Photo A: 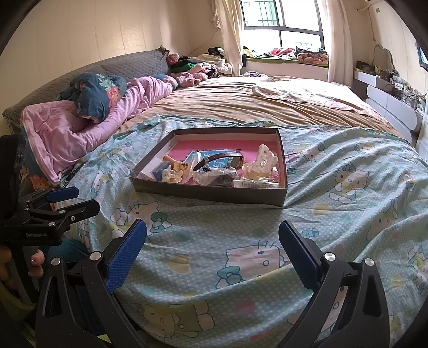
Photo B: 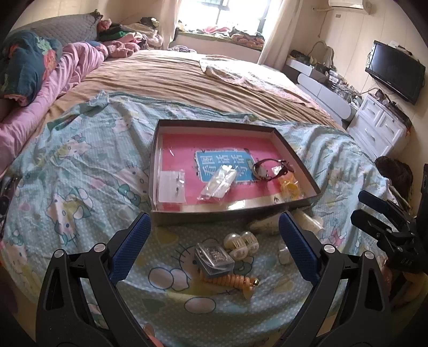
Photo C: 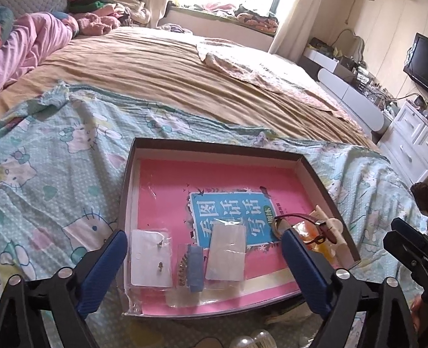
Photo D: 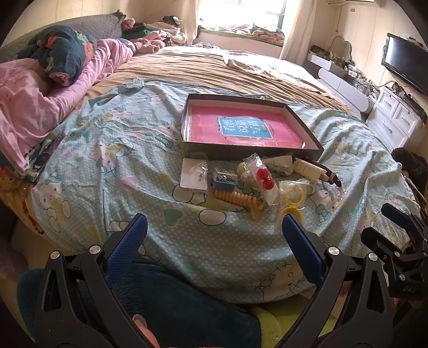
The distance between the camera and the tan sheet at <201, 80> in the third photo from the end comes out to 687 mm.
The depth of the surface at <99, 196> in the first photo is 326 mm.
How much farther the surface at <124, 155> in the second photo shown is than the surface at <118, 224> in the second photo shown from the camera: 94 mm.
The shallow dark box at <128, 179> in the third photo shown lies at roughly 223 mm from the camera.
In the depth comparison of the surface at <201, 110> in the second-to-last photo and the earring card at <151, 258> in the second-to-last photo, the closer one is the earring card at <151, 258> in the second-to-last photo.
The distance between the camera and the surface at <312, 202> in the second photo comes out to 283 mm.
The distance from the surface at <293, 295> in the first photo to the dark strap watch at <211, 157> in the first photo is 257 mm.
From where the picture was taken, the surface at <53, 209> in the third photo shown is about 188 mm away.
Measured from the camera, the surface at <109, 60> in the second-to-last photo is 573 mm away.
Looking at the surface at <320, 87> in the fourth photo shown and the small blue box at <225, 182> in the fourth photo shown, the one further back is the surface at <320, 87> in the fourth photo shown.
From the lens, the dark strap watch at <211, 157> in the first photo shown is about 303 mm away.
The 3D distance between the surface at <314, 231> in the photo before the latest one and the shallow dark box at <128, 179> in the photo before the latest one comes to 256 mm.
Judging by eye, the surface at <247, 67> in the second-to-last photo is 803 mm from the camera.
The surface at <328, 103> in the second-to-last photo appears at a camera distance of 841 mm.
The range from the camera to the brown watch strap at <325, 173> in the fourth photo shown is 244 mm.
